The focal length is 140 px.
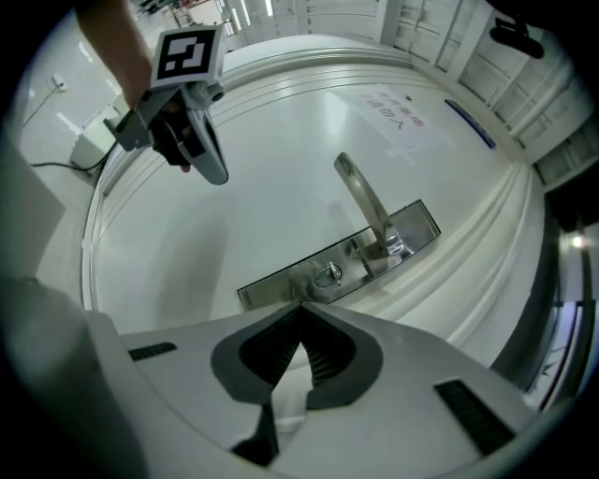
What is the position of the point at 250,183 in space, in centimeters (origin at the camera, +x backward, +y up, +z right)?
(-24.4, 9.6, -9.4)

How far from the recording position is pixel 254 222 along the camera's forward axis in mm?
225

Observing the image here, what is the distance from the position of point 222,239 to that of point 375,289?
0.251 meters

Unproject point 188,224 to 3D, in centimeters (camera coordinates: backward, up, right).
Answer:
(-23.8, 2.4, -22.6)

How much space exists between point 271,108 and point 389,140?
0.309 m

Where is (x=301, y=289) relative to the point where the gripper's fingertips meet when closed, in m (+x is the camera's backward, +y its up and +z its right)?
(-0.078, -0.020, 0.007)

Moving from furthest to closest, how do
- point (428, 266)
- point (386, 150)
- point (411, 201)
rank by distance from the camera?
1. point (386, 150)
2. point (411, 201)
3. point (428, 266)

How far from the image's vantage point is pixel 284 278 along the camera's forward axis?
0.191 metres

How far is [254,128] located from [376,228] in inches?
13.78

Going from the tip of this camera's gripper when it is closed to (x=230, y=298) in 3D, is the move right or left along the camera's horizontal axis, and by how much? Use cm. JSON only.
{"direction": "left", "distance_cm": 10.4}

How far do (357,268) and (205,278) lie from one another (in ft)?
0.801

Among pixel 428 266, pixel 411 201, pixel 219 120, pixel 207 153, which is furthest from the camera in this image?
pixel 219 120

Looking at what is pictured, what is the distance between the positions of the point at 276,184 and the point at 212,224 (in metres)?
0.136

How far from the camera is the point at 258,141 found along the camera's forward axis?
27.0 centimetres

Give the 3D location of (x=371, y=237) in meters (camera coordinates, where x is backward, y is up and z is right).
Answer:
(-0.193, -0.002, 0.101)

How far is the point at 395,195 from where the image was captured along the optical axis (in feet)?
0.701

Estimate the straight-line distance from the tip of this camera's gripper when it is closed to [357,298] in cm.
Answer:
11.3

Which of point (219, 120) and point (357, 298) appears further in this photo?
point (219, 120)

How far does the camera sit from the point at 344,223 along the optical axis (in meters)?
0.210

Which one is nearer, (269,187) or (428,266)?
(428,266)

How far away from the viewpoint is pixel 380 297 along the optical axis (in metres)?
0.165

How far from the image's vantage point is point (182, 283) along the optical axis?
0.210 meters

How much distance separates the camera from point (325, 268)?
7.41 inches

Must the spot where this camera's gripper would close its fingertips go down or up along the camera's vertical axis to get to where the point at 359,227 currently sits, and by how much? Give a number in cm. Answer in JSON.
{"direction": "up", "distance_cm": 6.5}

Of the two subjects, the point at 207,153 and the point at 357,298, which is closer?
the point at 207,153

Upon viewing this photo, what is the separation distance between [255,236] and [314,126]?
10.56 inches

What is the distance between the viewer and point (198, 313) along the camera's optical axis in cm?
19.5
